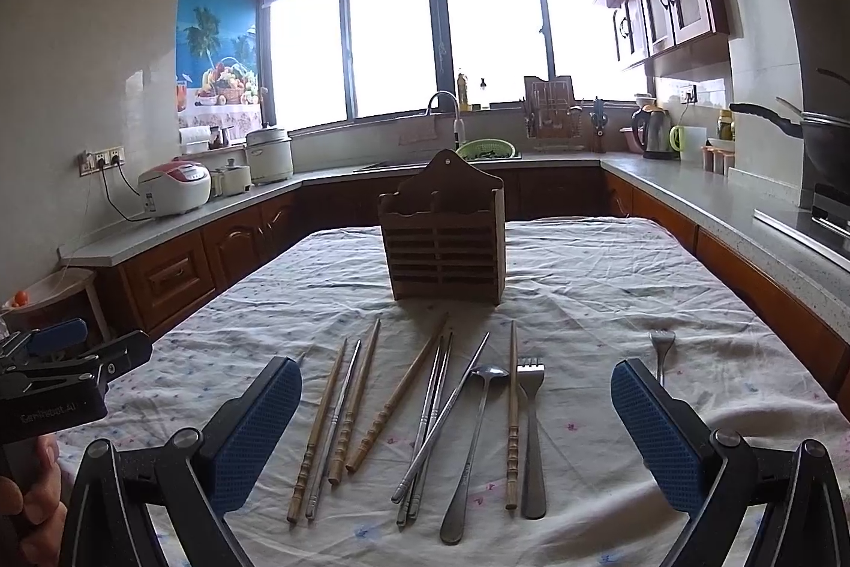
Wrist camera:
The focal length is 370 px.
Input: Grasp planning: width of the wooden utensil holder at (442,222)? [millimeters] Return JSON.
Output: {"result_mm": 151}
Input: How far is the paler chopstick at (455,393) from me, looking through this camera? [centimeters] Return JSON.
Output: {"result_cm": 29.3}
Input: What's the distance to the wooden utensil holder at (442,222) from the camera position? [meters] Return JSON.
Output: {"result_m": 0.434}
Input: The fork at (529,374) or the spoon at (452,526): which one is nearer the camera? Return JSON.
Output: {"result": "spoon"}
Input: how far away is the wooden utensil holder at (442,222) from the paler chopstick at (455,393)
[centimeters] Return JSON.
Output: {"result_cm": 20.8}
